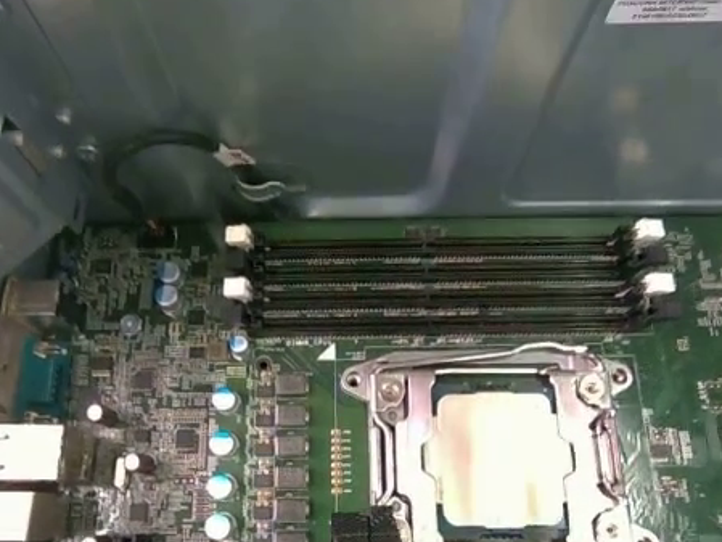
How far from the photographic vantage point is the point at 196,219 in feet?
0.800

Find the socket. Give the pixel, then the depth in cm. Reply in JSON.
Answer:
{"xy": [385, 454], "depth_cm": 21.2}

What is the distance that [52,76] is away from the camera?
0.538 ft

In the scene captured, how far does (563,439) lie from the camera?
21.4 cm

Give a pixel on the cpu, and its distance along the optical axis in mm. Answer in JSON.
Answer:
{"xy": [500, 454], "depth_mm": 210}

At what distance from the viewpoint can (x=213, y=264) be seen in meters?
0.240

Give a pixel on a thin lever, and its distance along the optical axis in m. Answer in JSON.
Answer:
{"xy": [460, 357], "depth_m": 0.226}

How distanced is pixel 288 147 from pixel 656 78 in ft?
0.356

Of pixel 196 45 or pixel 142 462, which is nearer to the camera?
pixel 196 45

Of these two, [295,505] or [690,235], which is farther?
[690,235]

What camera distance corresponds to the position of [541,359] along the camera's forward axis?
0.228 meters

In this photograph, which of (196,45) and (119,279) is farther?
(119,279)

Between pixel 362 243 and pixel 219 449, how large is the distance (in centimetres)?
9.0

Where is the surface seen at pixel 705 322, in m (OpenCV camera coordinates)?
(0.126, 0.019, 0.238)

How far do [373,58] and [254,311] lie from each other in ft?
0.313

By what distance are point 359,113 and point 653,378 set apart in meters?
0.140

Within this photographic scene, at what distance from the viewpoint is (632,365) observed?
231 mm

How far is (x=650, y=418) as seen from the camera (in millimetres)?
224

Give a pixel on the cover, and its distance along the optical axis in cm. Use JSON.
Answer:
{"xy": [605, 430], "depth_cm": 21.7}

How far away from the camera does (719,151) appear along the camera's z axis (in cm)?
21.5

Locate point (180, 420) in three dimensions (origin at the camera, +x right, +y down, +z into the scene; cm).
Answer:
(-6.3, 5.2, 21.8)
